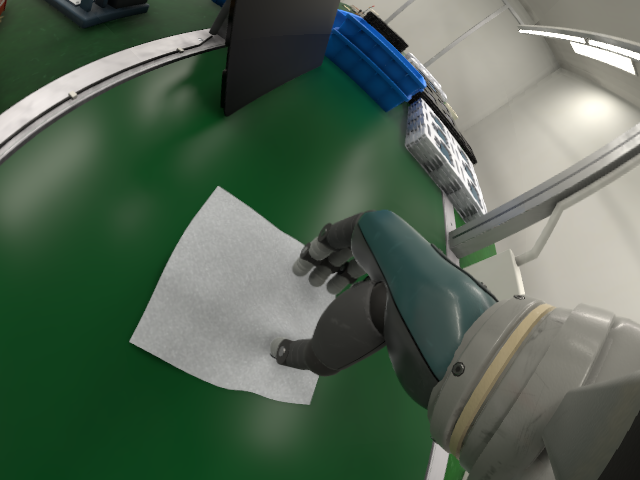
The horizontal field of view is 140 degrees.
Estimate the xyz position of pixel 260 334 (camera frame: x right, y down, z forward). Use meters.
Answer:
(-0.044, 0.069, 0.181)

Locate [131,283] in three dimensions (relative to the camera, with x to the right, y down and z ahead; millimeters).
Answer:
(-125, 29, 141)

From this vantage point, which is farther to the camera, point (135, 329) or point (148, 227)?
point (148, 227)

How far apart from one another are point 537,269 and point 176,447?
2.153 meters

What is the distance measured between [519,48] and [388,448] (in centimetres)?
455.6

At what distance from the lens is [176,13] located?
0.269 m

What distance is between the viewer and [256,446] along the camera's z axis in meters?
0.143

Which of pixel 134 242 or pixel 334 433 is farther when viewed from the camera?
pixel 334 433

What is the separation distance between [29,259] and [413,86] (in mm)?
705

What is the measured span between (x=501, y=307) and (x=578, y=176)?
1.547 feet

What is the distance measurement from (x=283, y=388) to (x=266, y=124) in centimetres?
27.8

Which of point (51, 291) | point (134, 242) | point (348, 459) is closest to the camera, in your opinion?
point (51, 291)

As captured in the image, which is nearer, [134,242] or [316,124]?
[134,242]

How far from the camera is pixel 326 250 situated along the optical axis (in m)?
0.186

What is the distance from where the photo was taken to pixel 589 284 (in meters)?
1.017

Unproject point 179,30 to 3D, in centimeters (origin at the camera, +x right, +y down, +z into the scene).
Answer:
(-20.6, -30.8, 25.8)

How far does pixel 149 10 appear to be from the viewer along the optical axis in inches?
9.20

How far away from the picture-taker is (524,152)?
216.3 cm

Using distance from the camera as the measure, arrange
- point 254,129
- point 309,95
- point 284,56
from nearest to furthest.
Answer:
point 254,129, point 284,56, point 309,95

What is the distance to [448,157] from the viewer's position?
606 millimetres

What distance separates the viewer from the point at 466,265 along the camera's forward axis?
0.519m

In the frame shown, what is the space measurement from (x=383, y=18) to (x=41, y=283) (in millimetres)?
4245

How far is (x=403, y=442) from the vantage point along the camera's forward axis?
0.220 m
